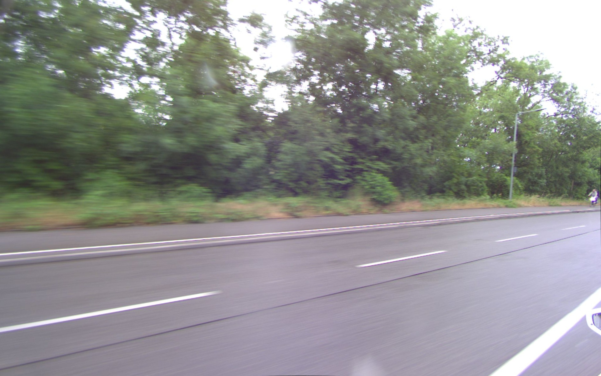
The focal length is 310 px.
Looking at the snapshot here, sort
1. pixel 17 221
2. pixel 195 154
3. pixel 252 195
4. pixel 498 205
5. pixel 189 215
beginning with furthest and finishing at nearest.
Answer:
1. pixel 498 205
2. pixel 252 195
3. pixel 195 154
4. pixel 189 215
5. pixel 17 221

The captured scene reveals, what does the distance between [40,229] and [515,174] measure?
37178 mm

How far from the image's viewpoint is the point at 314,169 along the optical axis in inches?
632

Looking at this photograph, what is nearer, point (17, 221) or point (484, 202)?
point (17, 221)

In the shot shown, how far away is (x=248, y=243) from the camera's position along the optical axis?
312 inches

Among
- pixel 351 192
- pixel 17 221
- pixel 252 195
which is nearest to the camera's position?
pixel 17 221

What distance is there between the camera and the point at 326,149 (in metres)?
17.1

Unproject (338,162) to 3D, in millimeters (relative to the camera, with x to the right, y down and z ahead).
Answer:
(1954, -1485, 16970)

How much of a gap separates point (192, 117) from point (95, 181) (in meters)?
4.00

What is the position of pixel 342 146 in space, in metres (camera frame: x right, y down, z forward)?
(2.10, -2.22, 16.41)

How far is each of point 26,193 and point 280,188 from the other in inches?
388

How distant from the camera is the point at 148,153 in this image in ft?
37.0

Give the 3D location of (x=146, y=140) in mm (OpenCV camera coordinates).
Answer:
(-5580, -1707, 10998)

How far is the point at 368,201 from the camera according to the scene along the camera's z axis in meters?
16.1

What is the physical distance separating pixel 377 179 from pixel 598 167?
150 ft

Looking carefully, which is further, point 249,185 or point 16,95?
point 249,185

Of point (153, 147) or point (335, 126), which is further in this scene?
point (335, 126)

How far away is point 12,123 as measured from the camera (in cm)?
876

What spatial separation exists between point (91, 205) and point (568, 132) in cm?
4533

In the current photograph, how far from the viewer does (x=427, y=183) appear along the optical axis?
27.0m

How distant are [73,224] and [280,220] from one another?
243 inches

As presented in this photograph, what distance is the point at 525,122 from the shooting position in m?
30.7

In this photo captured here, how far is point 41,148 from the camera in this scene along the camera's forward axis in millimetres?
9663
